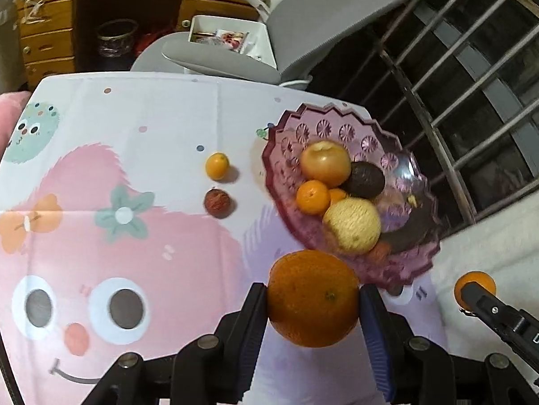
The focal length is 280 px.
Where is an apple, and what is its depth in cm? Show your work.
Pixel: (326, 163)
Endpoints: (301, 152), (350, 172)
Apparent size = √((350 − 301)² + (172 − 152)²) = 53 px
Actual size ≈ 6.7 cm
Depth = focal length × actual size / apparent size = 280 × 6.7 / 53 = 35.4 cm
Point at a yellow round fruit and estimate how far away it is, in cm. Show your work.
Pixel: (351, 224)
Endpoints: (340, 199), (369, 250)
Apparent size = √((369 − 340)² + (250 − 199)²) = 59 px
Actual size ≈ 6.5 cm
Depth = focal length × actual size / apparent size = 280 × 6.5 / 59 = 30.8 cm
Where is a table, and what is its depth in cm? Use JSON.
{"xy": [155, 120], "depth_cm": 32.3}
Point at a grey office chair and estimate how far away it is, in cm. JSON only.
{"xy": [311, 16], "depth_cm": 54.3}
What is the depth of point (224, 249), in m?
0.299
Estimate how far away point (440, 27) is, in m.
0.500
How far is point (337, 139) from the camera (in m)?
0.412
